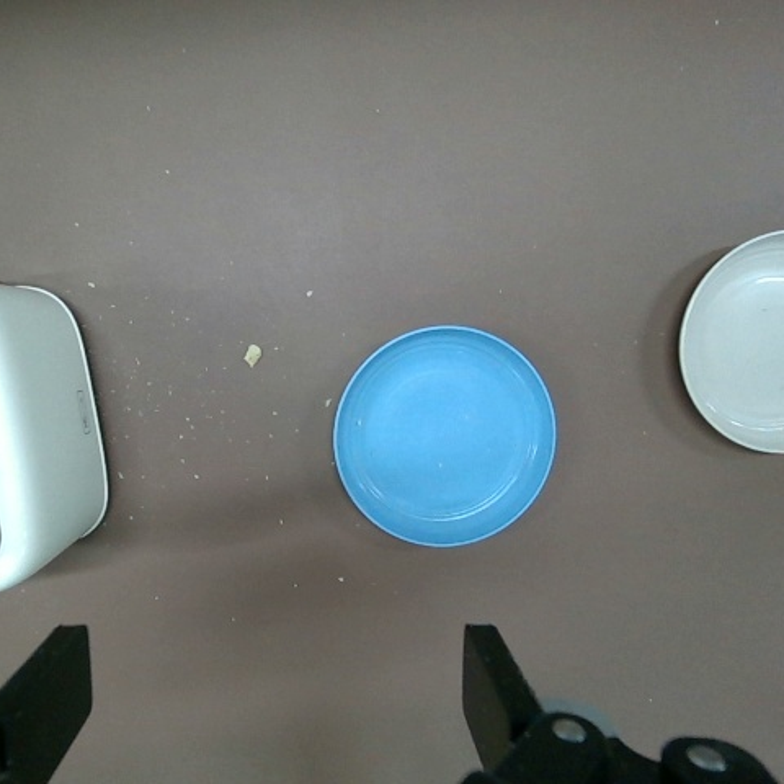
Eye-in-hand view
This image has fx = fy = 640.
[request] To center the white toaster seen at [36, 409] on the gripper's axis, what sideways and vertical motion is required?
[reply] To line the gripper up with the white toaster seen at [36, 409] in its own frame, it should move 19.2 cm to the left and 3.0 cm up.
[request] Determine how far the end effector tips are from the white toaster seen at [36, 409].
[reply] Around 35.0 cm to the white toaster seen at [36, 409].
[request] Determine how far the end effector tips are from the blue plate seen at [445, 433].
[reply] Around 43.5 cm to the blue plate seen at [445, 433].
